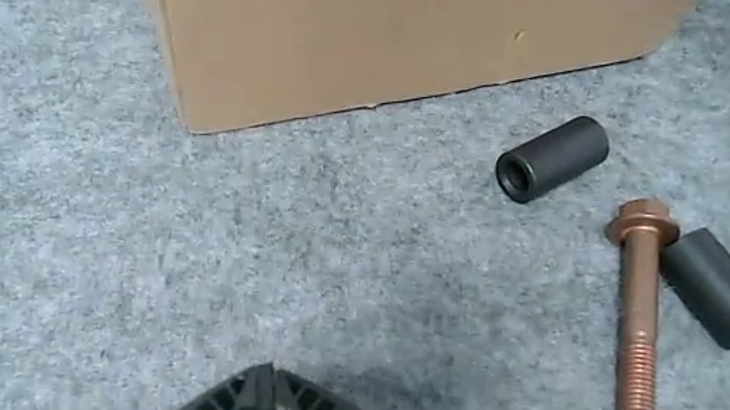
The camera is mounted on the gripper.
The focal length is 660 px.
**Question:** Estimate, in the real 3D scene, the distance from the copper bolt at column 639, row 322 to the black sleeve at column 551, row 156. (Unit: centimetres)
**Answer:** About 5.4 cm apart.

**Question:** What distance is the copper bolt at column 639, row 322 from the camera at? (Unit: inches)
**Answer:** The copper bolt at column 639, row 322 sits about 7.2 in away.

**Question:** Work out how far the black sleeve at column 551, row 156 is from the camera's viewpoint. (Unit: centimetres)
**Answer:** Approximately 20.1 cm.

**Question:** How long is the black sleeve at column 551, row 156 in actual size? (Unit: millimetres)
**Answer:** About 36 mm, I think.

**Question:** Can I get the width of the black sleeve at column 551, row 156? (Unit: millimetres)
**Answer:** It's about 16 mm across.

